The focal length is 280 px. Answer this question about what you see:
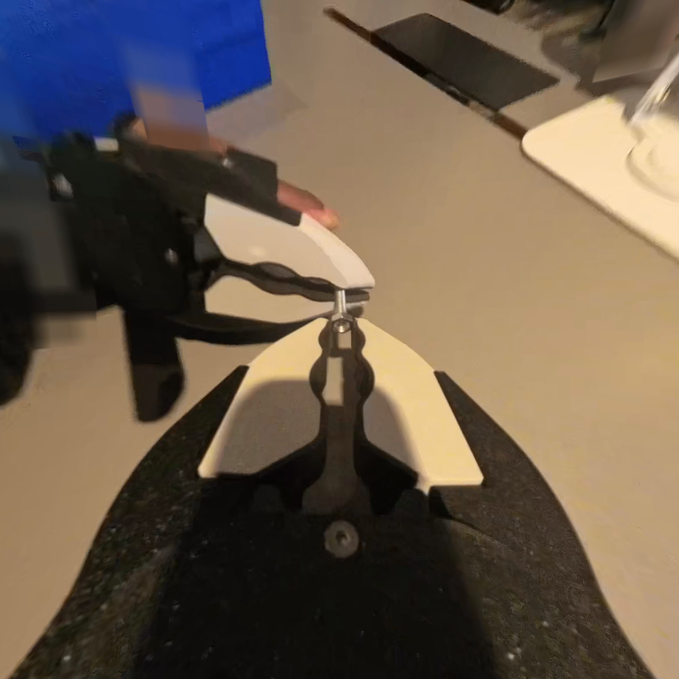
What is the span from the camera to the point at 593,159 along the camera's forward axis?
0.254 m

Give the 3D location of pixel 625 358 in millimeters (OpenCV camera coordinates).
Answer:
(178, 12, 178)

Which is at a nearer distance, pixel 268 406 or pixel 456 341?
pixel 268 406

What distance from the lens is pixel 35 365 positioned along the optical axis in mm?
215

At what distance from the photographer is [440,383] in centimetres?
8.7

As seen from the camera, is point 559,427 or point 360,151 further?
point 360,151

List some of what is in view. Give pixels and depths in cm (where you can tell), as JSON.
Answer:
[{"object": "black mat", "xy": [459, 62], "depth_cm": 35.2}, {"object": "clear stand", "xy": [587, 165]}, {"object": "blue bin", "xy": [128, 55]}]

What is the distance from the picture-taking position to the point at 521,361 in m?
0.183

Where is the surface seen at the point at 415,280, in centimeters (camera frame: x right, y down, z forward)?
(5.8, -4.5, 21.8)

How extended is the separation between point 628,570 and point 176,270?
0.259 meters

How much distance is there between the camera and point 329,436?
0.570 ft

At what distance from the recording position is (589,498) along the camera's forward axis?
14.7 cm

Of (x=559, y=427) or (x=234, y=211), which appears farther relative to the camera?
(x=559, y=427)

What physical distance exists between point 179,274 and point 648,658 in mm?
269

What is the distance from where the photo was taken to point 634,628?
125 millimetres

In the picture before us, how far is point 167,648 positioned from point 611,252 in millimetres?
305

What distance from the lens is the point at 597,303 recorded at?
7.71 inches

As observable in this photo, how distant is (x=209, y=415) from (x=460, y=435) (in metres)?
0.065
